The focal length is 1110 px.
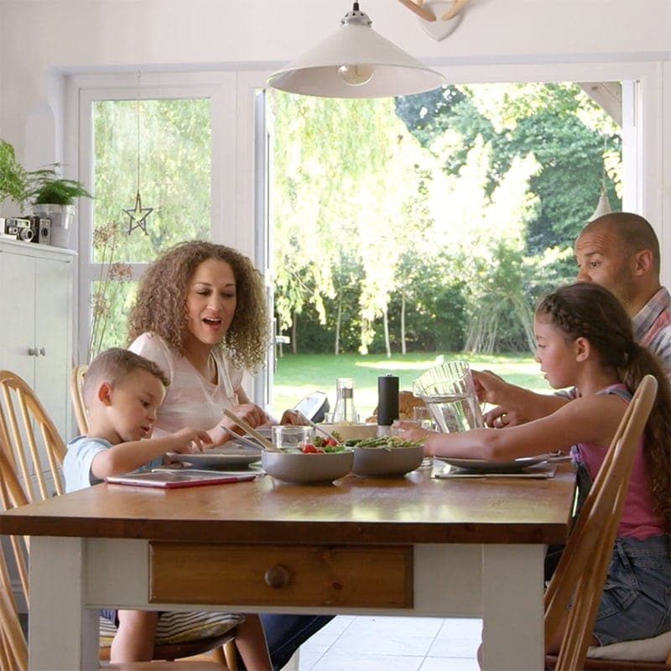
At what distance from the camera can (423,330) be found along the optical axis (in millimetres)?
12094

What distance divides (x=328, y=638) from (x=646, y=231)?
1.78 meters

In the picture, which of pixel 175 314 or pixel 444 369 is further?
pixel 175 314

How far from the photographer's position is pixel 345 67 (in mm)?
2689

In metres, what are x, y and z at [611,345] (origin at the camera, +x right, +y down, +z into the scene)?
(0.54, 0.02, 2.18)

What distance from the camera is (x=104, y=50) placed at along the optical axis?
14.7 feet

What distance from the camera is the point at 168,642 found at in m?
2.00

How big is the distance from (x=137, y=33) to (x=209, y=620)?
3.02 meters

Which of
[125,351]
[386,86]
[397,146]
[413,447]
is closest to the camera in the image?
[413,447]

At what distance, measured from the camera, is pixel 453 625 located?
402 centimetres

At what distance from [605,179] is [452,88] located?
6.68 feet

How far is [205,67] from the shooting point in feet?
14.6

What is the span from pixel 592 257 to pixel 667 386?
0.85m

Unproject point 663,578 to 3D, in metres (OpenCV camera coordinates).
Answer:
(0.57, 0.42, 1.94)

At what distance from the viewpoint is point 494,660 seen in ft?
4.47

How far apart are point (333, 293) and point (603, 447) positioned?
9869 mm

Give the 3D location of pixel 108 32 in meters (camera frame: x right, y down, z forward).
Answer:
(-0.91, -1.22, 4.46)

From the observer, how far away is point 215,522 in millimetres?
1404

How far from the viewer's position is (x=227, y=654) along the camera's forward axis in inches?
96.0

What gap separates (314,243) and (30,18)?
23.5ft

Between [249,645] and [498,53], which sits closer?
[249,645]

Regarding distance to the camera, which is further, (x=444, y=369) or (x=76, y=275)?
(x=76, y=275)

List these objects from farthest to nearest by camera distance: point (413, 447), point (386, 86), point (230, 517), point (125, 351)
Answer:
point (386, 86)
point (125, 351)
point (413, 447)
point (230, 517)
